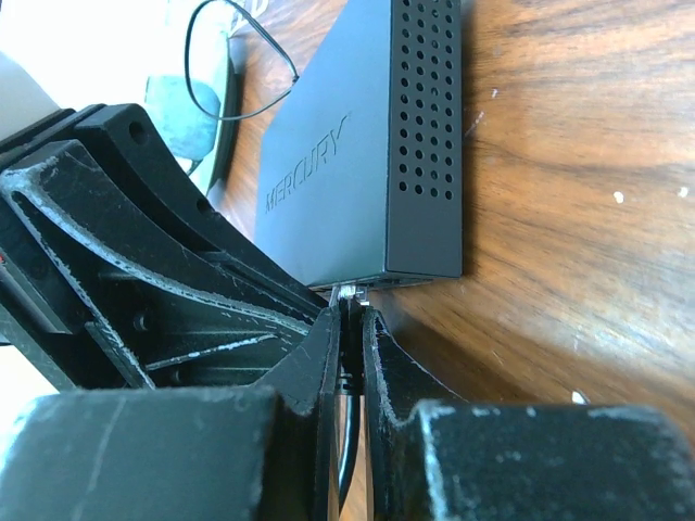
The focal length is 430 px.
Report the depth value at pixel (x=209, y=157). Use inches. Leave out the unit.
20.6
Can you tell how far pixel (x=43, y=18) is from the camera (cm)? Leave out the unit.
53.8
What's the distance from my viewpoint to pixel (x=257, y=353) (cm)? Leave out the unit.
16.0
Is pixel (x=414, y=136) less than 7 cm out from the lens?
no
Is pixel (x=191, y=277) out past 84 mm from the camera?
yes
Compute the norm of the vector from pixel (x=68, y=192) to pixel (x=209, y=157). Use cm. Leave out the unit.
44.0
